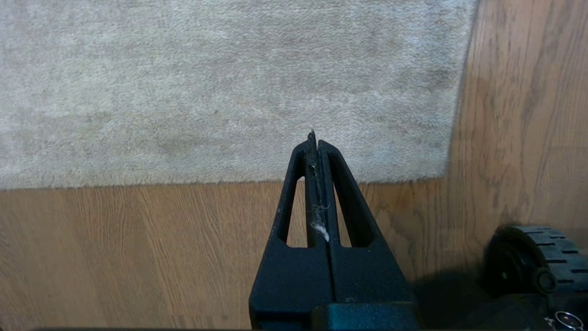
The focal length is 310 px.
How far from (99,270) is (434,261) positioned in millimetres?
619

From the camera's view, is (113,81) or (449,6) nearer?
(449,6)

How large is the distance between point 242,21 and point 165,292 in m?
0.50

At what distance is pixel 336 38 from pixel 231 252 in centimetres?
38.8

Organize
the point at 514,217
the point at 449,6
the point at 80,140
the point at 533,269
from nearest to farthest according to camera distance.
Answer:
the point at 449,6, the point at 533,269, the point at 80,140, the point at 514,217

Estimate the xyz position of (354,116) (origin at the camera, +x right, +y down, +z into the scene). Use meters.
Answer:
(0.085, -0.069, 0.444)

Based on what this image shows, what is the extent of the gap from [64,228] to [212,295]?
29.4 cm

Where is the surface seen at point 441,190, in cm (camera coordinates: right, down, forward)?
(23.5, 4.0, 50.1)

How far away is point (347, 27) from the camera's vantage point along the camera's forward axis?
0.41 metres

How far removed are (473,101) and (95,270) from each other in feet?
2.33

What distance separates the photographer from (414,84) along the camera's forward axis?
42.6 cm

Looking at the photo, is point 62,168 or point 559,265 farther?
point 62,168

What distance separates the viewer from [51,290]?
608mm

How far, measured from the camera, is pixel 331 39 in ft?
1.35

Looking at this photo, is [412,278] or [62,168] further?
[412,278]

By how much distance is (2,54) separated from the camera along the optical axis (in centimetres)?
43.1

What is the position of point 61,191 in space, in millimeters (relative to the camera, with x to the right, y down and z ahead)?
(-401, 44, 525)

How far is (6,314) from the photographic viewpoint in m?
0.64

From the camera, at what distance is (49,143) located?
480 mm

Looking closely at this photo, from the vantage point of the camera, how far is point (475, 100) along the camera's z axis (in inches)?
17.62

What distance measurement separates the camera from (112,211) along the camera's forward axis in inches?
20.82

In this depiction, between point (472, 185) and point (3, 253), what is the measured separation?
854mm

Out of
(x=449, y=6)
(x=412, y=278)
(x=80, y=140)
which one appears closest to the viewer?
(x=449, y=6)
